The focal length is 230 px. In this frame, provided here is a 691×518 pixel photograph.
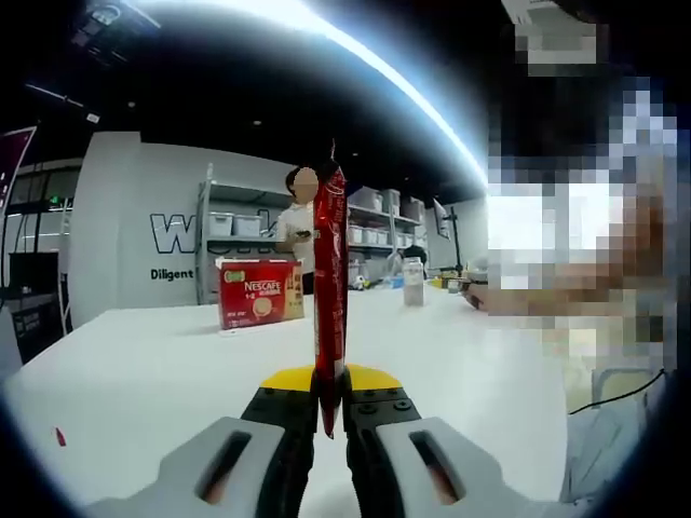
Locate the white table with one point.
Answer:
(140, 367)

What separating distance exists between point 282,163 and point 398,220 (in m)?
2.393

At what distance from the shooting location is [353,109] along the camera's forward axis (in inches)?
90.16

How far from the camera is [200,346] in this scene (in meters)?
0.367

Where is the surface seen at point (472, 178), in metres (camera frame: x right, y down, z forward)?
(3.057, -1.863, 4.205)

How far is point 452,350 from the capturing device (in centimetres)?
31.3

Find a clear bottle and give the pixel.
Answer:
(412,281)

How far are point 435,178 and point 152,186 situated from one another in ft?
16.270

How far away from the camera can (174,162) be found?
6.835ft

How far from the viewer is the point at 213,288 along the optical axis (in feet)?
6.620

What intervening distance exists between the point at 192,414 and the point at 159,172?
116.01 inches

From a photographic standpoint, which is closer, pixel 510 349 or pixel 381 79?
pixel 510 349

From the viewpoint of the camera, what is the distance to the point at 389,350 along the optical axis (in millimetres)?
359

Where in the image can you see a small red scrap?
(59, 436)

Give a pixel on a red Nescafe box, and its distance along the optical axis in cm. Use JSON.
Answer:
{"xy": [259, 291], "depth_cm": 56.7}

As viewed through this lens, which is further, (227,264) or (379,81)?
(379,81)

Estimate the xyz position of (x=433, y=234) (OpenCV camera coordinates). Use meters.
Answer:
(2.300, -0.633, 5.029)

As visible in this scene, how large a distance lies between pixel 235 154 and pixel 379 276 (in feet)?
8.338

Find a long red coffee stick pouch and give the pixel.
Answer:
[328,281]

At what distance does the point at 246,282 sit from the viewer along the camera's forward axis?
21.43 inches

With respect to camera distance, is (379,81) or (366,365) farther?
(379,81)

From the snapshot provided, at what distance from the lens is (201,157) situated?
2.337m
